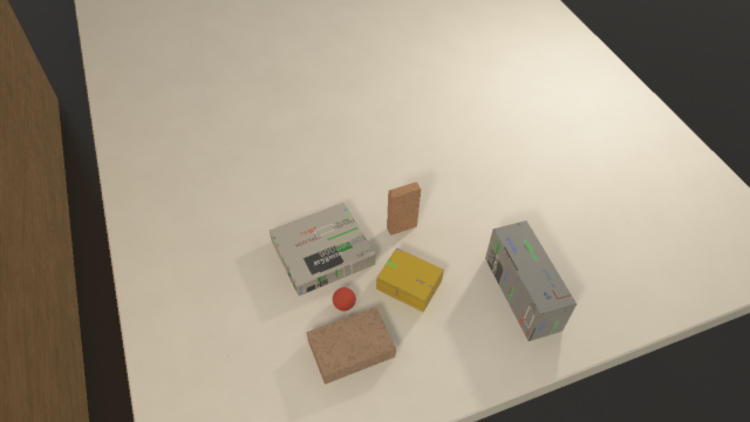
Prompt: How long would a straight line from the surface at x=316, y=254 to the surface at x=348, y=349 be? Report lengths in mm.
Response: 127

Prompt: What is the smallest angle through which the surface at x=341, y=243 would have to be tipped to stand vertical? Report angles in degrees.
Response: 90

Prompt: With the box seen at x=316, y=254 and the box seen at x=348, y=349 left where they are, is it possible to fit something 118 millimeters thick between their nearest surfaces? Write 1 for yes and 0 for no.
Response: 0

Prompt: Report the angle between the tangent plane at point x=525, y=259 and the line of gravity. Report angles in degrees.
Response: 90

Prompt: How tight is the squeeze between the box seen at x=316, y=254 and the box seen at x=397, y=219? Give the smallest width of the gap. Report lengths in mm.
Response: 37

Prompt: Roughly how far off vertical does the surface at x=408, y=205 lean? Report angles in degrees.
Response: 0

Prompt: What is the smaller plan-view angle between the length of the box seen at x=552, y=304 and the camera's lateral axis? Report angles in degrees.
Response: 72

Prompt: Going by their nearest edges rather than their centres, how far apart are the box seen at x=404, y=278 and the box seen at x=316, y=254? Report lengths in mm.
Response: 18

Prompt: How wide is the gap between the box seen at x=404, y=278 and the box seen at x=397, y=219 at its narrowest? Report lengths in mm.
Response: 37

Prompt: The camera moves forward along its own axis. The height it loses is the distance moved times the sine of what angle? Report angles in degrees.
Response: 51

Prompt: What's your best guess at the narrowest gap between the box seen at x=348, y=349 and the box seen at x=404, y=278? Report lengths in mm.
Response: 31

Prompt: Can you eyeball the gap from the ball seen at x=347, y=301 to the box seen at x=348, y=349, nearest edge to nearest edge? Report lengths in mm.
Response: 14

